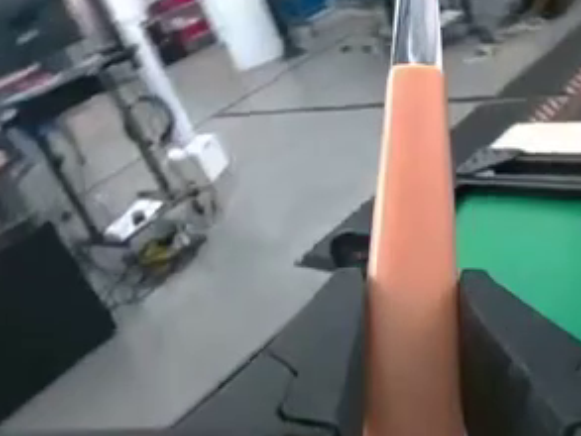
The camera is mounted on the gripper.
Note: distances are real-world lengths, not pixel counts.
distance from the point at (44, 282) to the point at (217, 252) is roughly 2.6 feet
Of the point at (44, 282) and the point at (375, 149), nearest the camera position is the point at (44, 282).
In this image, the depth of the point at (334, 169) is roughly 11.1 feet.
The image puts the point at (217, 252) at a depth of 10.2 feet.
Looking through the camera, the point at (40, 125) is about 10.9 feet away.
